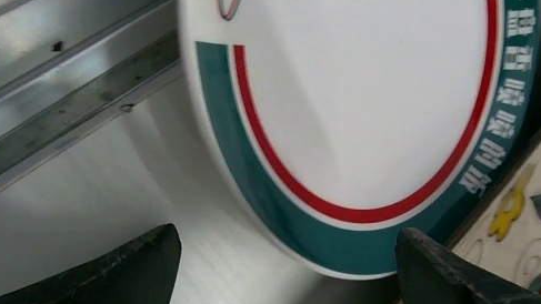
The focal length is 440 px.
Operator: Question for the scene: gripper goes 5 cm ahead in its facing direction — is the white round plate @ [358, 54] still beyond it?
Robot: yes
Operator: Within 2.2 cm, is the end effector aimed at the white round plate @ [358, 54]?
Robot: no
